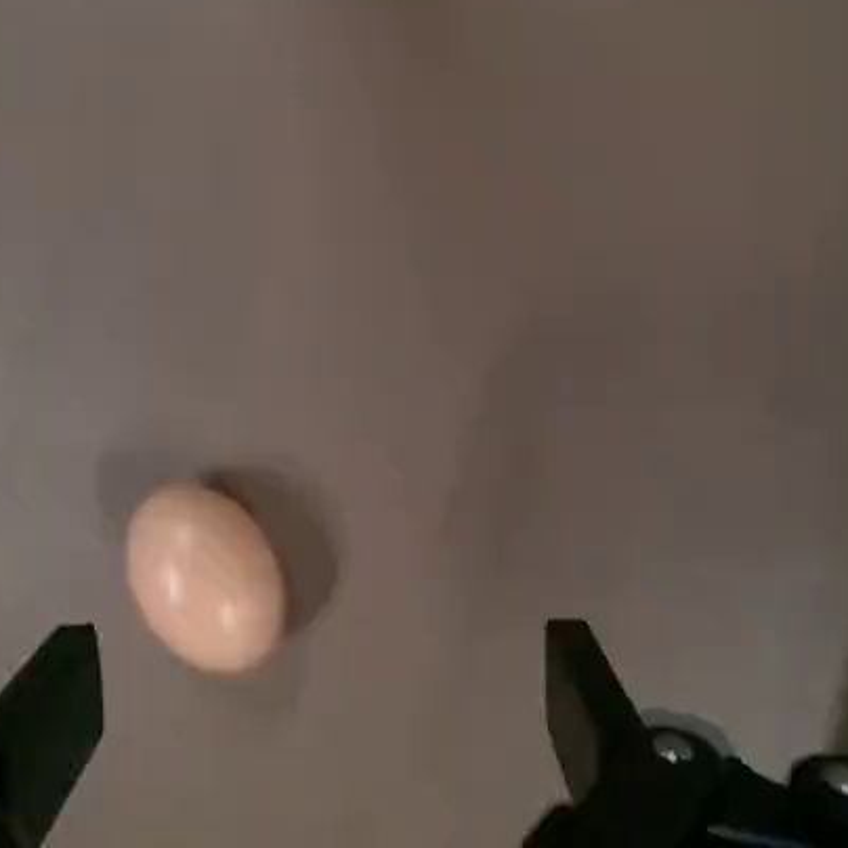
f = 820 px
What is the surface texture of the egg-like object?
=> Smooth and glossy
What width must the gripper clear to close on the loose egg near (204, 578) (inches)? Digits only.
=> 1.7
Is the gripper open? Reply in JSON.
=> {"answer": "yes"}
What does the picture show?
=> A smooth, light-brown egg-shaped object lies on a plain grayish-brown surface, with the dark jaws of a gripper at the bottom edge.
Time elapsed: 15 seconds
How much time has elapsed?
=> The time elapsed is 15 seconds.
